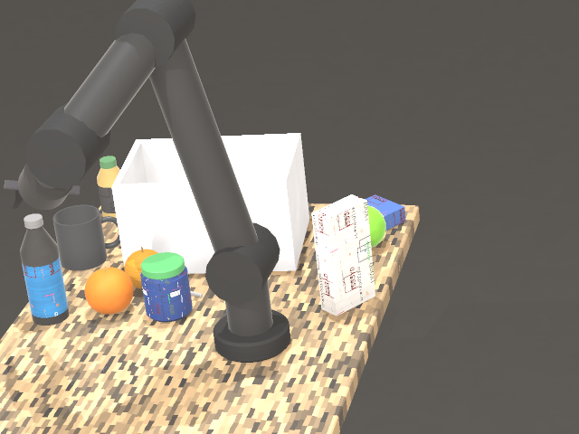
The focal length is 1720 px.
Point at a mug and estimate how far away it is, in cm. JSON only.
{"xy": [81, 237], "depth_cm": 299.8}
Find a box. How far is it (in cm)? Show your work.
Position in the image: (344, 254)
Opposite edges: (338, 201), (349, 308)
Size in the image = sqrt((349 - 338)^2 + (308 - 201)^2) = 108 px
Physical size ≈ 18.1 cm
Depth = focal length * physical size / size in the image = 1720 * 18.1 / 108 = 288.3 cm
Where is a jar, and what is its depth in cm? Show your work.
Position in the image: (166, 287)
Opposite edges: (161, 253), (170, 321)
Size in the image = sqrt((170 - 161)^2 + (321 - 253)^2) = 69 px
Physical size ≈ 11.3 cm
Depth = focal length * physical size / size in the image = 1720 * 11.3 / 69 = 281.7 cm
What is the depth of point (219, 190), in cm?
258.8
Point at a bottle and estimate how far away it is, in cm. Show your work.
Position in the image: (42, 274)
Opposite edges: (32, 215), (52, 324)
Size in the image = sqrt((52 - 32)^2 + (324 - 215)^2) = 111 px
Physical size ≈ 19.0 cm
Depth = focal length * physical size / size in the image = 1720 * 19.0 / 111 = 294.4 cm
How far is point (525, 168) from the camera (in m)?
5.439
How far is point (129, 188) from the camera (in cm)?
291.5
